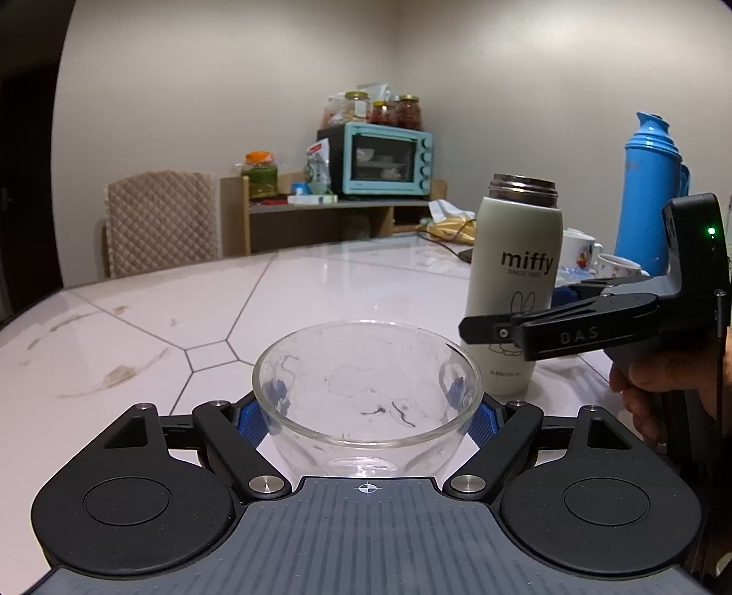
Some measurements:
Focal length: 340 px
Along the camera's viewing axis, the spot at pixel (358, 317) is 15.3 inches out.
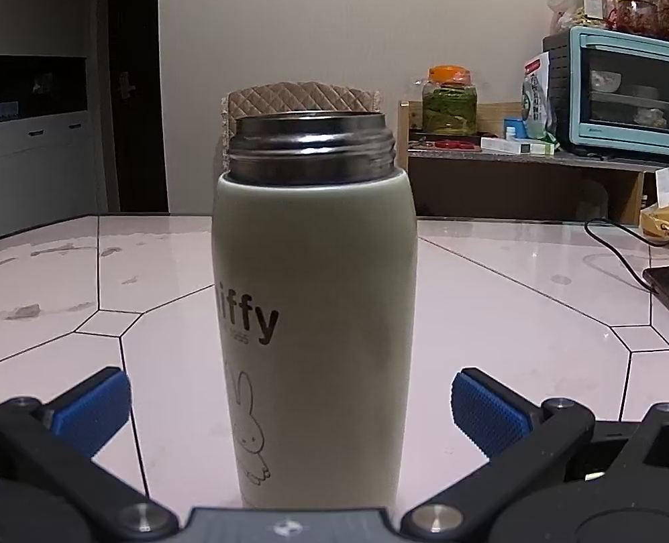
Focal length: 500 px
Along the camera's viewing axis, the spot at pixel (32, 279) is 18.0 inches out.
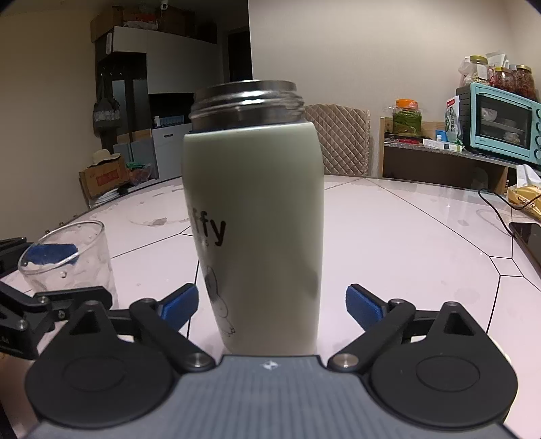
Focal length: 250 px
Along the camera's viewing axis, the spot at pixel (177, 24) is 74.3 inches out.
